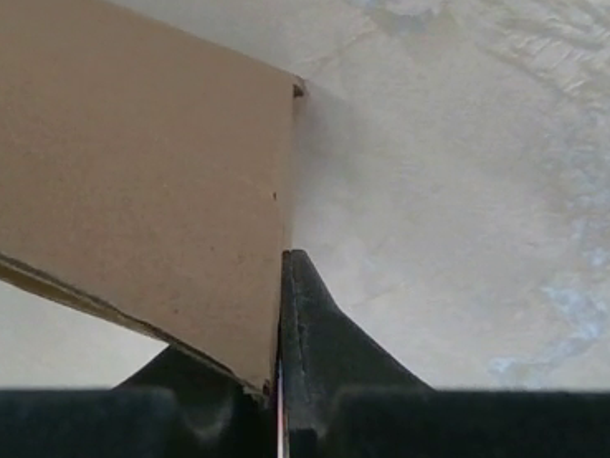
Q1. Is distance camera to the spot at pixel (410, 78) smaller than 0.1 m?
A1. No.

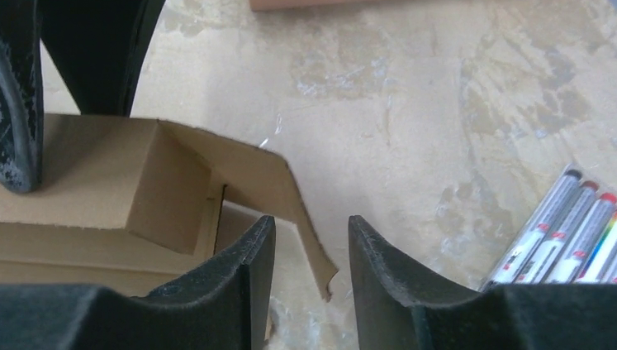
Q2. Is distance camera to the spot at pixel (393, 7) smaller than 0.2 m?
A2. No.

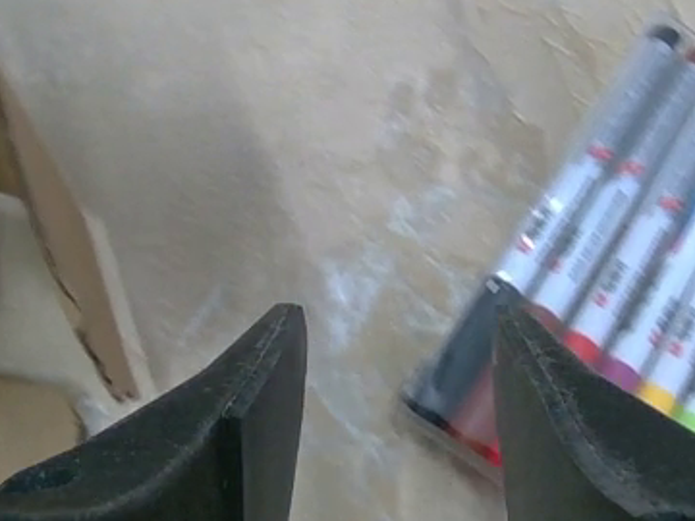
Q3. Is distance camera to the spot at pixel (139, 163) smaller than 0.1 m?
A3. No.

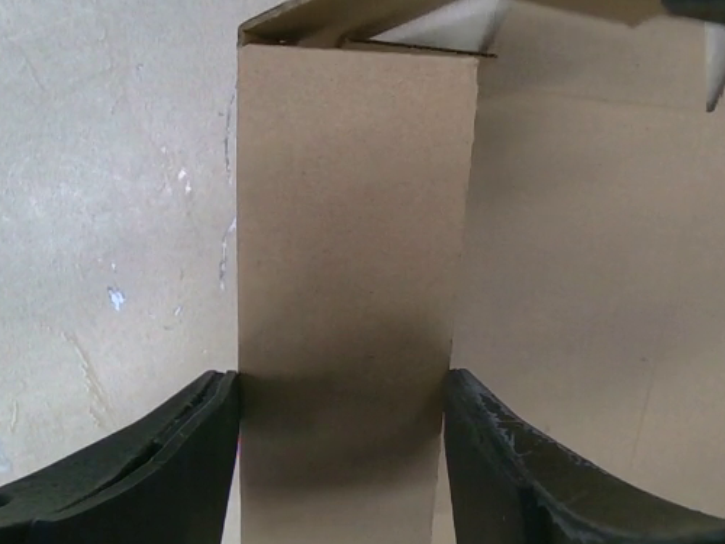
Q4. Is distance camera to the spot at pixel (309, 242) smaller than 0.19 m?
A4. Yes.

